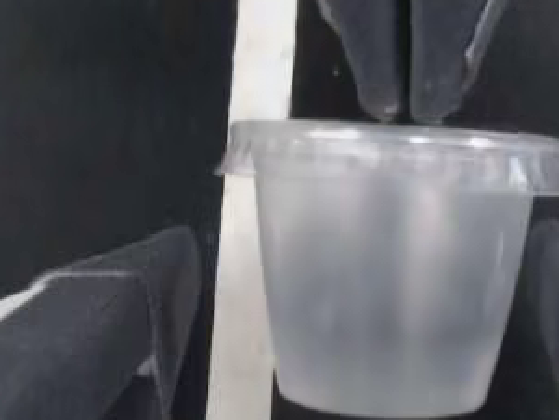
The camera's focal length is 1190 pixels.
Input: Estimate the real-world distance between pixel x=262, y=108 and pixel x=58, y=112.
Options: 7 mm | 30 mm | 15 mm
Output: 30 mm
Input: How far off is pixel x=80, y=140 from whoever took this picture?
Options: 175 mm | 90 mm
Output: 175 mm
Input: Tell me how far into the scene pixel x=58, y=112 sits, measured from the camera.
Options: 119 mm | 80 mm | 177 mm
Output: 177 mm
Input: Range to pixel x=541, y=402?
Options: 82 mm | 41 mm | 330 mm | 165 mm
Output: 165 mm
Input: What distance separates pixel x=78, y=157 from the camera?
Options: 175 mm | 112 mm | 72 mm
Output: 175 mm
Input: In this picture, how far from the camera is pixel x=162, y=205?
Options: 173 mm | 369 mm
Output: 173 mm
